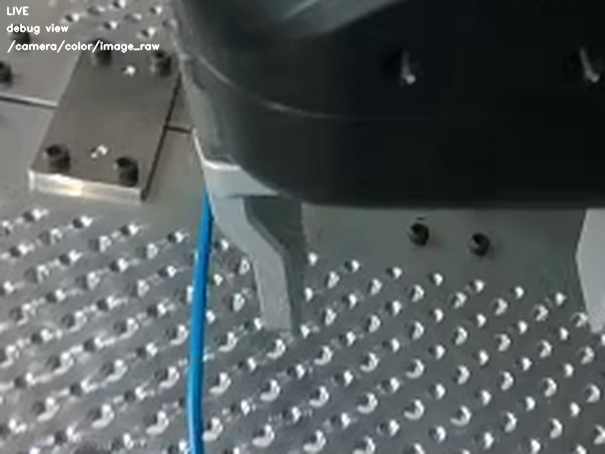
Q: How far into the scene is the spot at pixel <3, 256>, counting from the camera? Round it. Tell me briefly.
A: The depth of the spot at pixel <3, 256> is 14 in.
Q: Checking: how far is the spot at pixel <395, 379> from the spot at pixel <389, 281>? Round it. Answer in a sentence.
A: The estimated distance from the spot at pixel <389, 281> to the spot at pixel <395, 379> is 2 in.
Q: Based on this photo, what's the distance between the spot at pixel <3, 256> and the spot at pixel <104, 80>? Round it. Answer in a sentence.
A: The segment joining the spot at pixel <3, 256> and the spot at pixel <104, 80> has a length of 5 in.
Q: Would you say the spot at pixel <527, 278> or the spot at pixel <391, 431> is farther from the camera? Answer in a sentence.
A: Between the spot at pixel <527, 278> and the spot at pixel <391, 431>, the one lying at greater depth is the spot at pixel <527, 278>.
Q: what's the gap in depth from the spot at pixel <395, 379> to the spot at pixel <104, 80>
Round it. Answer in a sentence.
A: The spot at pixel <104, 80> sits deeper in the scene than the spot at pixel <395, 379>, by 4 in.
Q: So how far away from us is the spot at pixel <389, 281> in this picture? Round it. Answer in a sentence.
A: The spot at pixel <389, 281> lies at roughly 15 in from the camera.
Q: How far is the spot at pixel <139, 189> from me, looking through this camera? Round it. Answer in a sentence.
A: Relative to the camera, the spot at pixel <139, 189> sits at a depth of 15 in.
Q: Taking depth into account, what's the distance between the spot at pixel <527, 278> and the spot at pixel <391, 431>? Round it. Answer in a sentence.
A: The estimated distance from the spot at pixel <391, 431> to the spot at pixel <527, 278> is 4 in.
